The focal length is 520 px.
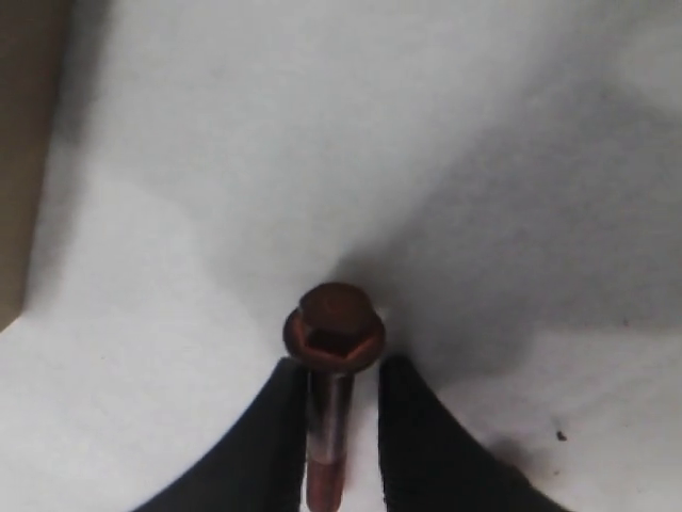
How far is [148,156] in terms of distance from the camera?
110 mm

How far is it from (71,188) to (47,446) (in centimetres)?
11.1

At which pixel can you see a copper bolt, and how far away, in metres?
(334, 332), 0.092 metres

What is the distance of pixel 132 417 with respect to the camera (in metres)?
0.156

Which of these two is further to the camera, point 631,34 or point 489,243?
point 489,243

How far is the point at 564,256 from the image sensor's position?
91 mm

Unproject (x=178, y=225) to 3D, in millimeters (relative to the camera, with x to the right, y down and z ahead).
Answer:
(-37, -2, 116)

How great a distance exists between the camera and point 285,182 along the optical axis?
102mm

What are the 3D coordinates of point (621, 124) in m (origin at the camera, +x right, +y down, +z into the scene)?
(0.041, -0.016, 0.078)

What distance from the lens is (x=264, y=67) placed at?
9.2cm

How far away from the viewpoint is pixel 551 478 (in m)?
0.115

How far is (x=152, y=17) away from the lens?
0.095m

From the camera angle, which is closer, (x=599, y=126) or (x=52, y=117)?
(x=599, y=126)

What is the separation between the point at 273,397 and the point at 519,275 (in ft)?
0.159

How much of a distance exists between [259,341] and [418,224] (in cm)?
5.2

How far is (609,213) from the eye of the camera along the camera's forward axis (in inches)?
3.34

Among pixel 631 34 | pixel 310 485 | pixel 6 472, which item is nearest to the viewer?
pixel 631 34

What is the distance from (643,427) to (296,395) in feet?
0.219
